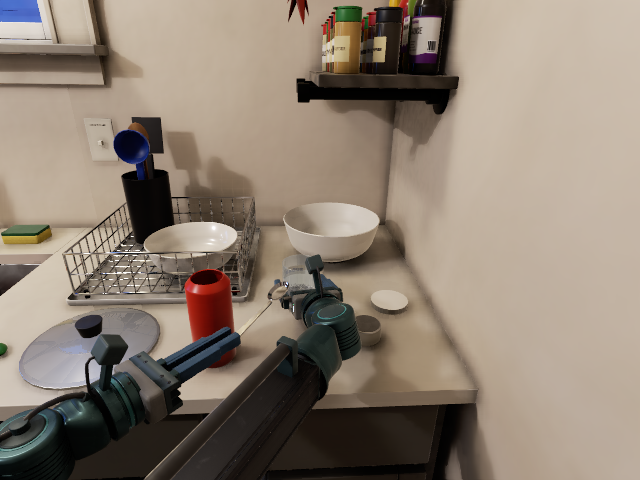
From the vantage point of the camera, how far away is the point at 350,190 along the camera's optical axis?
45.90 inches

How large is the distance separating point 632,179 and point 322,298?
41.5cm

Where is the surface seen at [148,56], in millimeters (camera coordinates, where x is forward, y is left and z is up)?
(990, 432, 462)

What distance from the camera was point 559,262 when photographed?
415mm

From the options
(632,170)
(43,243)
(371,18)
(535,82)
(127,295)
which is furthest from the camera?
(43,243)

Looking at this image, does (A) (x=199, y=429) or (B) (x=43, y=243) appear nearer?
(A) (x=199, y=429)

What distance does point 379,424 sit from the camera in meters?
0.649

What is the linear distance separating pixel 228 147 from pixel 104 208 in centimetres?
41.0

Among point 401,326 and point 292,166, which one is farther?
point 292,166

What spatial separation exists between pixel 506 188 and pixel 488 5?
0.269m

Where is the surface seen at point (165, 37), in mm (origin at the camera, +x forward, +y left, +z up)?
(976, 384, 503)

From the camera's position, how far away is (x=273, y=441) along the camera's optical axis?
399 millimetres

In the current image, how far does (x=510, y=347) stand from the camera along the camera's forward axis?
1.678ft

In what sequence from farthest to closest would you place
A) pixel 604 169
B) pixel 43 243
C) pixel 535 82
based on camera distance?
1. pixel 43 243
2. pixel 535 82
3. pixel 604 169

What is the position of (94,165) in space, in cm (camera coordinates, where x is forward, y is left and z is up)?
(109.1, 62.6, 20.7)

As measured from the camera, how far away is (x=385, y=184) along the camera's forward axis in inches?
45.87

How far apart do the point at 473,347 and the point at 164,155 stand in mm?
917

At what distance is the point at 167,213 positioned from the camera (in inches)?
39.62

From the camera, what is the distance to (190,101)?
1039 mm

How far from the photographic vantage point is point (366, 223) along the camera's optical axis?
1.042 metres

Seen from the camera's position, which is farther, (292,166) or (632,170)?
(292,166)

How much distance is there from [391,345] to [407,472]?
23.4 cm

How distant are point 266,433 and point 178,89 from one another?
0.923 m
